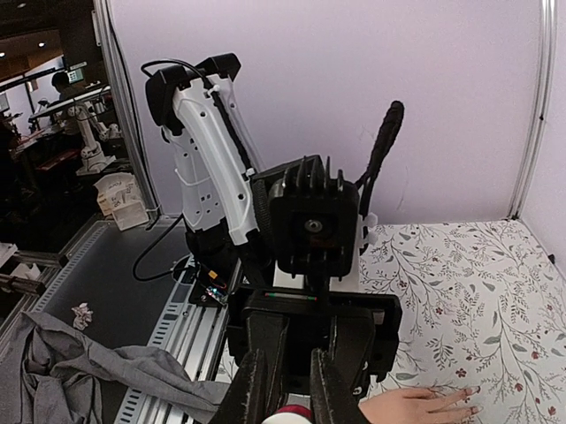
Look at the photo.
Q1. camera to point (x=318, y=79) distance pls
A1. Looking through the camera, point (x=318, y=79) is about 59.1 cm away.

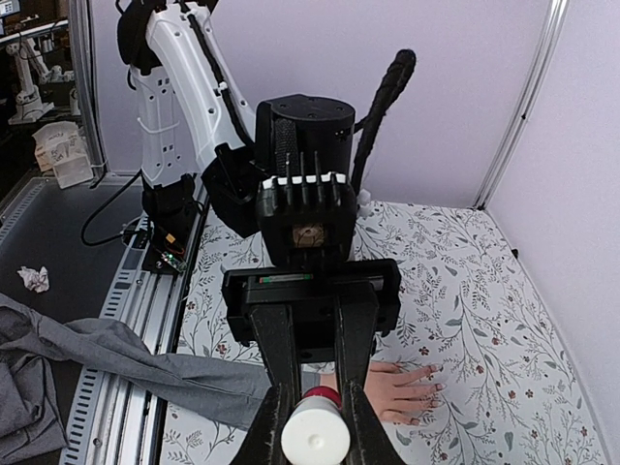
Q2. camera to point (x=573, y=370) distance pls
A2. Looking through the camera, point (x=573, y=370) is about 46.0 cm away.

